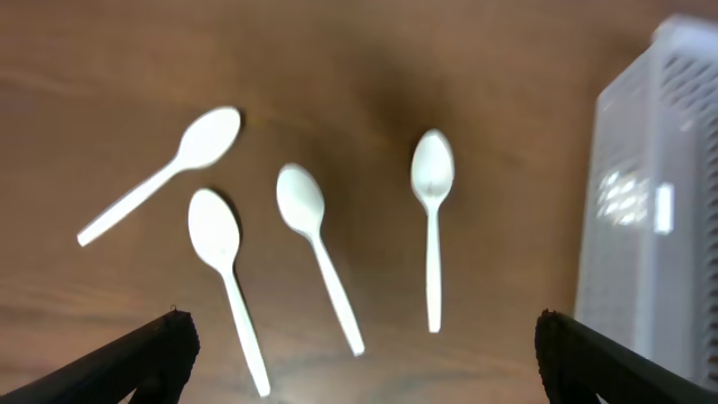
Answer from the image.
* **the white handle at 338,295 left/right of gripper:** left
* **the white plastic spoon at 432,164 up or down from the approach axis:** down
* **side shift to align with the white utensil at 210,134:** 13.2 cm to the left
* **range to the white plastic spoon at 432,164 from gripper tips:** 24.4 cm
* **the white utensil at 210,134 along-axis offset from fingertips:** 24.0 cm
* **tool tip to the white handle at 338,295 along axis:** 16.6 cm
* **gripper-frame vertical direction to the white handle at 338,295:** down
